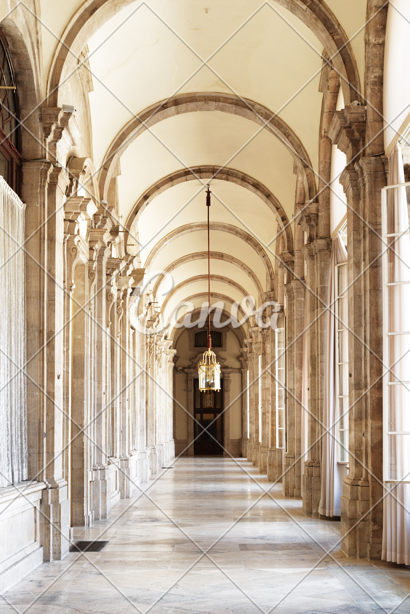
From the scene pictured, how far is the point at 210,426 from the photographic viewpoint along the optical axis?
33156 mm

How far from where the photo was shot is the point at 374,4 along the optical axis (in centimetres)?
712

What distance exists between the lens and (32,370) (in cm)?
717

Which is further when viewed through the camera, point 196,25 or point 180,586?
point 196,25

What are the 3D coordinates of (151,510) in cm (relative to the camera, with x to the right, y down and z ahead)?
(-91, 348, 1140)

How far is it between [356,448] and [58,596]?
340 centimetres

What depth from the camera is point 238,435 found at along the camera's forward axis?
1272 inches

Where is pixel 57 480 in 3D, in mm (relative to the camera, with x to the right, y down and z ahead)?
(-1609, 1893, 7277)

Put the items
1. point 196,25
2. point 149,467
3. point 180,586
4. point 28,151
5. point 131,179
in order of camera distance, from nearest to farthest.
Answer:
1. point 180,586
2. point 28,151
3. point 196,25
4. point 131,179
5. point 149,467

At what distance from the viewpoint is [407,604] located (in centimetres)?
521

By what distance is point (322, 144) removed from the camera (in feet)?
34.5

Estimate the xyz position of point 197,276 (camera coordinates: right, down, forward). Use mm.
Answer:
(-301, -1167, 25531)

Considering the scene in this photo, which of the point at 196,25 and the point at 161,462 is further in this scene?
the point at 161,462

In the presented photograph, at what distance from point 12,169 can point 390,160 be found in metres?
3.93

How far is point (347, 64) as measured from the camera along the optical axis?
25.1 ft

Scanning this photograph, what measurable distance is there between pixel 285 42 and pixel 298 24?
1.41 feet

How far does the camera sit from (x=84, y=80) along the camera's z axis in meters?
9.55

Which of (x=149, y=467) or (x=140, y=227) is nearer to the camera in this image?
(x=140, y=227)

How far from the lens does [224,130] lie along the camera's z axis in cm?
1300

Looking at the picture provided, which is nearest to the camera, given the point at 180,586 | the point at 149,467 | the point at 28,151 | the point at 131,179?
the point at 180,586

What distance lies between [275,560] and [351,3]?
20.3ft

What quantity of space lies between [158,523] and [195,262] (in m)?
14.5

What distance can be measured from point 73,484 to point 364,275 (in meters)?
5.01
